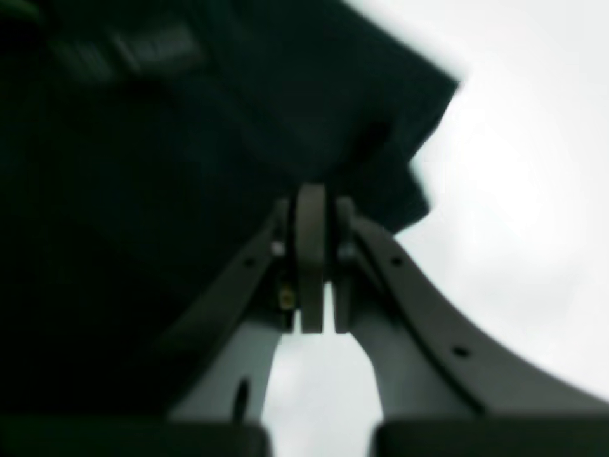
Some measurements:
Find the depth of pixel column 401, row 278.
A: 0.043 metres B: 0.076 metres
B
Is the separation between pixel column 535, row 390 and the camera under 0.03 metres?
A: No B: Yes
A
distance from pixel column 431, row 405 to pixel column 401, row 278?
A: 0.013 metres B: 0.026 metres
B
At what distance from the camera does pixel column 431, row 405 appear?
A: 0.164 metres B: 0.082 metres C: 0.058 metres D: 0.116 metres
C
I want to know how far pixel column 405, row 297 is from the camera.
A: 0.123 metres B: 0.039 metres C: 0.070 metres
C
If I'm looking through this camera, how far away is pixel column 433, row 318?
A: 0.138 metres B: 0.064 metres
B
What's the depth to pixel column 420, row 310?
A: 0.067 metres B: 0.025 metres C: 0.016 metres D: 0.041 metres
A
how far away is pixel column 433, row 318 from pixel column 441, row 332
0.004 metres.
